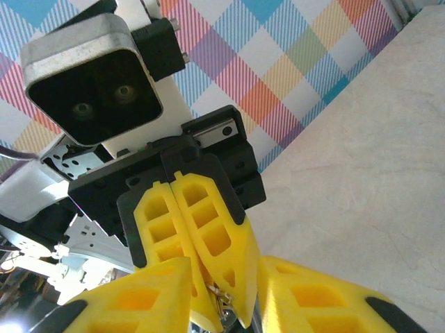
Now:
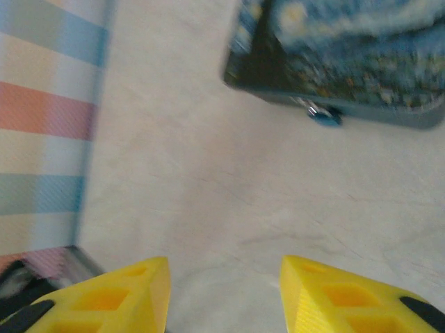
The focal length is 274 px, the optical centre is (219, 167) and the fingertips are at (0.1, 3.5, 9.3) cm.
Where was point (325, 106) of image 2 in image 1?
out of view
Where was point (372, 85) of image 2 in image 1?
out of view
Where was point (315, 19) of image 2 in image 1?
out of view
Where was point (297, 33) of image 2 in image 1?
out of view
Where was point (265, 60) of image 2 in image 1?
out of view
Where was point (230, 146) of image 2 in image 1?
[419, 217]
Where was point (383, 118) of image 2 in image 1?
out of view
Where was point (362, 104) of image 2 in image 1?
out of view
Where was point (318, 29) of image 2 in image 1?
out of view
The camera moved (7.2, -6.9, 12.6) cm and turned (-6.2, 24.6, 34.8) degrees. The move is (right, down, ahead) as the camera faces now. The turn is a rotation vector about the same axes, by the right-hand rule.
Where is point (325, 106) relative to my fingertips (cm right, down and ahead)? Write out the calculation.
Match in image 1: out of view, so can't triangulate
Estimated depth ≈ 22.8 cm
Right of the camera = (x - centre x) × depth / focal length = (325 - 219) × 22.8 / 274 = 8.8 cm
Down from the camera = (y - centre y) × depth / focal length = (106 - 167) × 22.8 / 274 = -5.1 cm
Offset = (right, down, depth) - fingertips = (8.8, -5.1, 22.8) - (0.1, 3.5, 9.3) = (8.7, -8.6, 13.5) cm
Between the fingers? no
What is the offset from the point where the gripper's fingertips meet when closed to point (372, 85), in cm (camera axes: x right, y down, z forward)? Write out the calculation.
Match in image 1: out of view, so can't triangulate
Estimated depth ≈ 17.4 cm
Right of the camera = (x - centre x) × depth / focal length = (372 - 219) × 17.4 / 274 = 9.7 cm
Down from the camera = (y - centre y) × depth / focal length = (85 - 167) × 17.4 / 274 = -5.2 cm
Offset = (right, down, depth) - fingertips = (9.7, -5.2, 17.4) - (0.1, 3.5, 9.3) = (9.6, -8.7, 8.1) cm
Between the fingers? no
